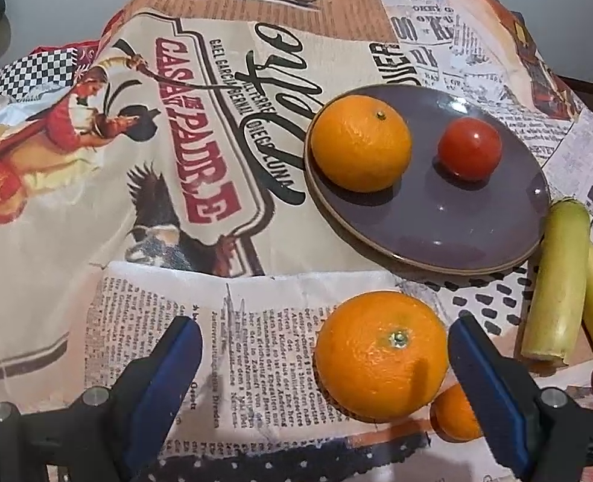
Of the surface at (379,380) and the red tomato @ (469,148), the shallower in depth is the surface at (379,380).
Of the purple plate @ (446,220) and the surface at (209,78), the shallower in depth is the purple plate @ (446,220).
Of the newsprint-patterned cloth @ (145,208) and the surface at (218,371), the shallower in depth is the surface at (218,371).
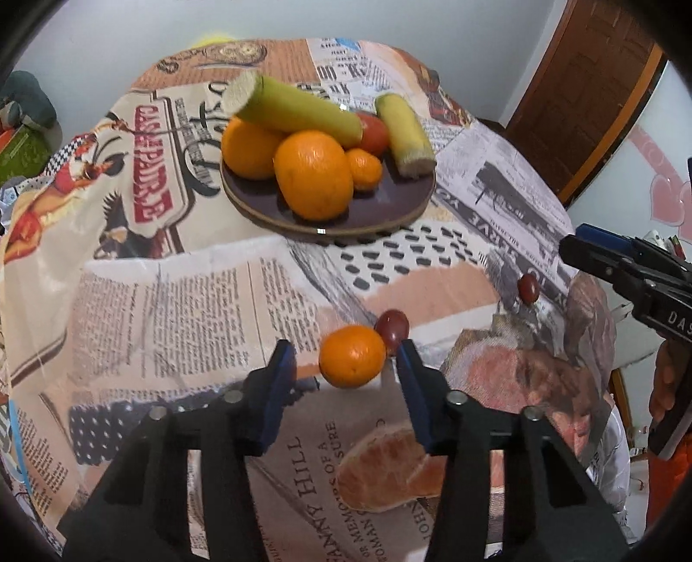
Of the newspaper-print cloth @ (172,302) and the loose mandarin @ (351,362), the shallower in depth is the loose mandarin.
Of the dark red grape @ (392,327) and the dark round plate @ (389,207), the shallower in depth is the dark red grape.
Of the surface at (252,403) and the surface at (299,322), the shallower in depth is the surface at (252,403).
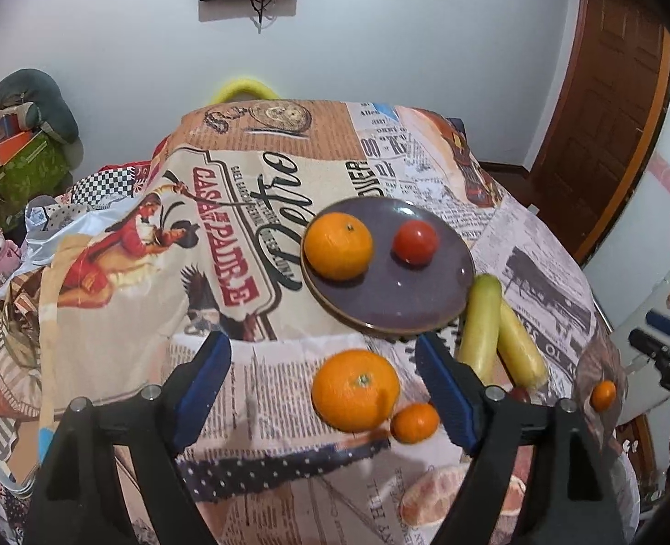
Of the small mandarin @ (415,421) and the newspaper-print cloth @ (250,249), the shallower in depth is the small mandarin.
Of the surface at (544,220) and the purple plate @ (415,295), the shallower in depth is the purple plate @ (415,295).
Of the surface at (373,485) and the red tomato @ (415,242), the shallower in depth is the surface at (373,485).
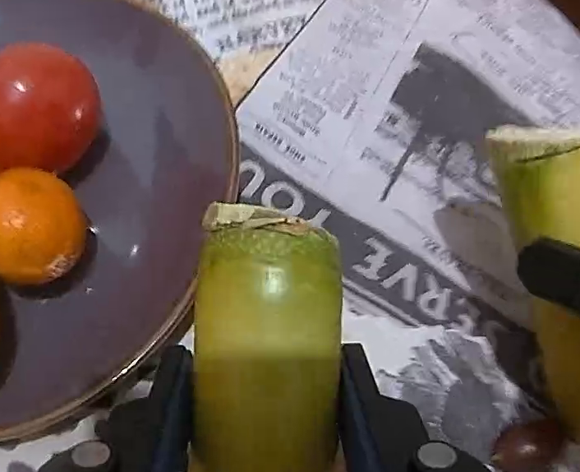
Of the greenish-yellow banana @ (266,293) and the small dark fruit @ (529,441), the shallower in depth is the greenish-yellow banana.
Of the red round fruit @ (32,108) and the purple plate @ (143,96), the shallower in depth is the red round fruit.
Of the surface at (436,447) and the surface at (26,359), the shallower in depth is the surface at (436,447).
